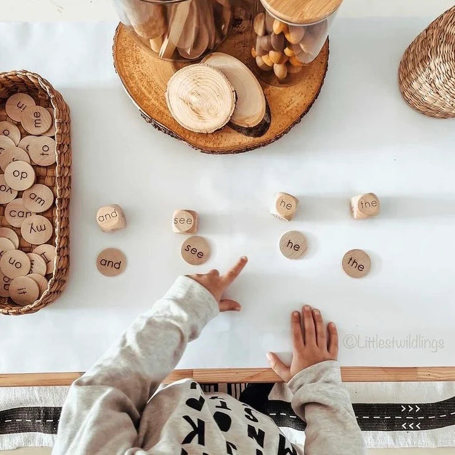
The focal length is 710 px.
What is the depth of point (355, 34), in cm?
109.2
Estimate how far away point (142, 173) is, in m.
1.075
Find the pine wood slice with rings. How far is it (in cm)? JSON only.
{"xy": [200, 98], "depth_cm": 95.5}
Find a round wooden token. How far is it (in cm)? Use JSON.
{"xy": [36, 229], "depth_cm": 104.9}
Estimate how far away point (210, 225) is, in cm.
106.5
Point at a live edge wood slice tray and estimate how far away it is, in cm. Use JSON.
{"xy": [225, 139], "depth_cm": 100.1}
